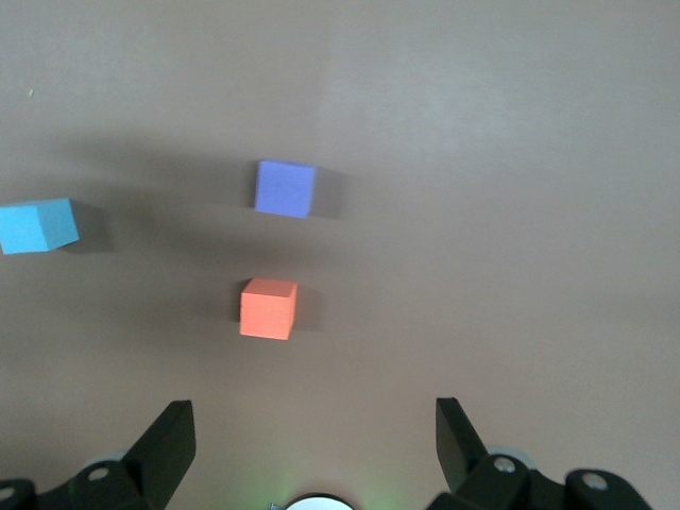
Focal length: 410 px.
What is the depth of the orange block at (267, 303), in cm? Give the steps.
Physical size ≈ 7.8 cm
Endpoints: (265, 337), (270, 280)
Apparent size = √((270 - 265)² + (337 - 280)²) = 57 px
Depth = focal length × physical size / apparent size = 410 × 7.8 / 57 = 56.1 cm
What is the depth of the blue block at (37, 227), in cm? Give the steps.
Physical size ≈ 6.1 cm
Endpoints: (35, 202), (40, 251)
Apparent size = √((40 - 35)² + (251 - 202)²) = 49 px
Depth = focal length × physical size / apparent size = 410 × 6.1 / 49 = 51.0 cm
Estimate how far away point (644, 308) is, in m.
0.563
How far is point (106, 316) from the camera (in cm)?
60.4
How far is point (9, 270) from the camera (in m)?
0.588
